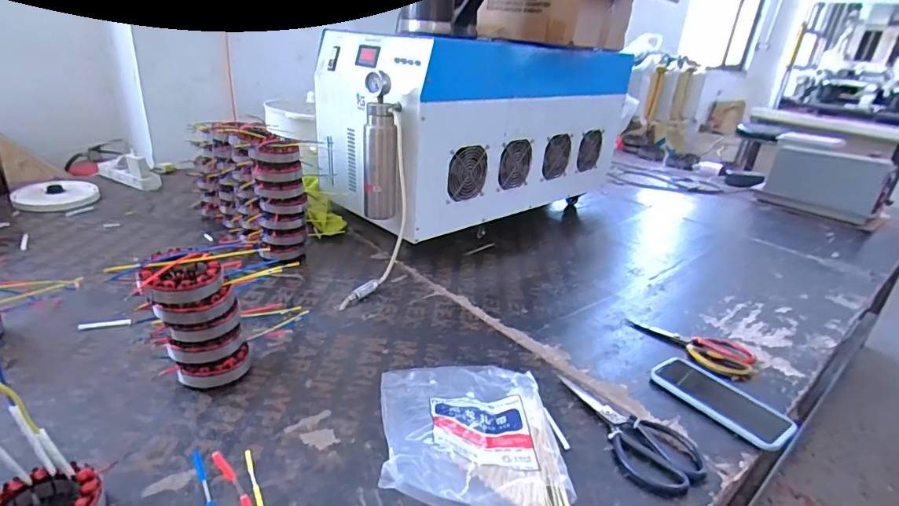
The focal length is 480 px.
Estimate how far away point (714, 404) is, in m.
0.645
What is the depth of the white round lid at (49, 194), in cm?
110.8
